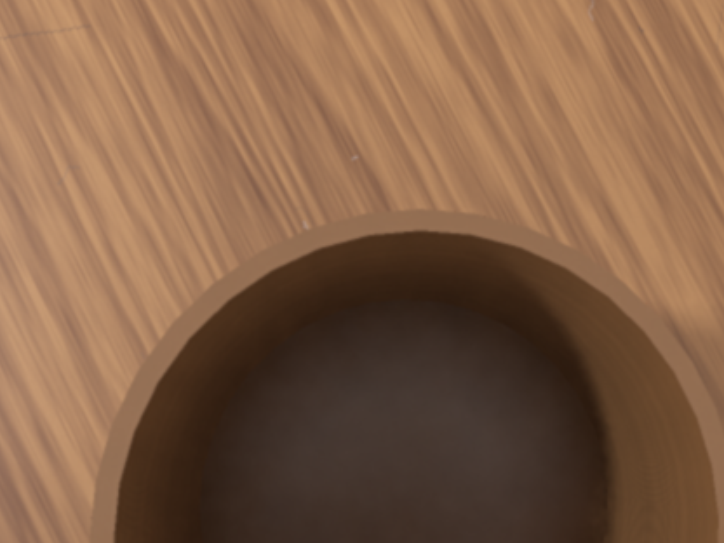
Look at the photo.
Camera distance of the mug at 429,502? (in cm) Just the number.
21.7
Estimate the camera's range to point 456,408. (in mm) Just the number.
219
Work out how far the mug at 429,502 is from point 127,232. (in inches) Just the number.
3.2
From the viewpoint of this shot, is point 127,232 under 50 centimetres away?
Yes
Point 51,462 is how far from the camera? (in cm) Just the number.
22.3
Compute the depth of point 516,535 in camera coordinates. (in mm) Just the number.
215
